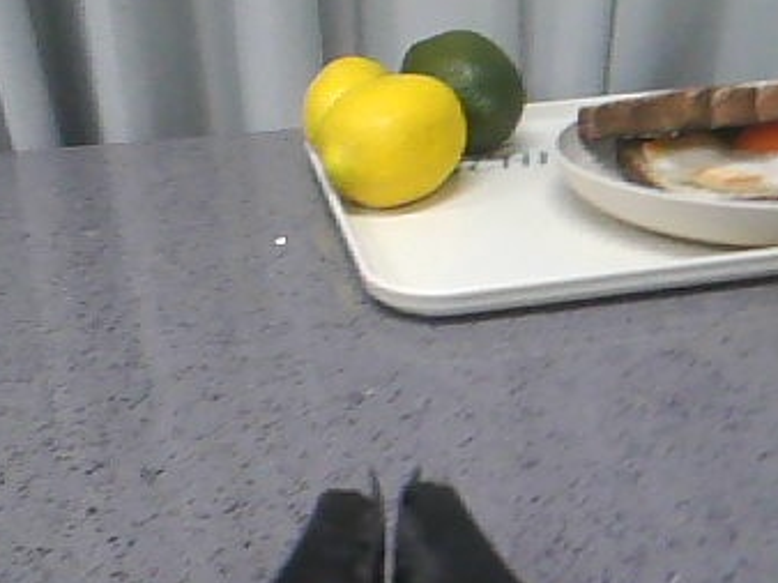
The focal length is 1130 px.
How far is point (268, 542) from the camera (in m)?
0.315
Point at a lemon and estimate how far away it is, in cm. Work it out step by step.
Pixel: (392, 134)
Opposite edges: (326, 167), (462, 111)
Span in the image = sqrt((462 - 326)^2 + (167 - 111)^2) = 147 px
Physical span ≈ 7.5 cm
Depth = focal length * physical span / span in the image = 1130 * 7.5 / 147 = 57.7 cm
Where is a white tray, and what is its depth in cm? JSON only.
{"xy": [505, 238], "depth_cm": 52.0}
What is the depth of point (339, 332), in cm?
43.8
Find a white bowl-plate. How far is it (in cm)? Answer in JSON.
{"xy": [705, 220], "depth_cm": 47.0}
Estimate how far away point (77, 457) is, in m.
0.363
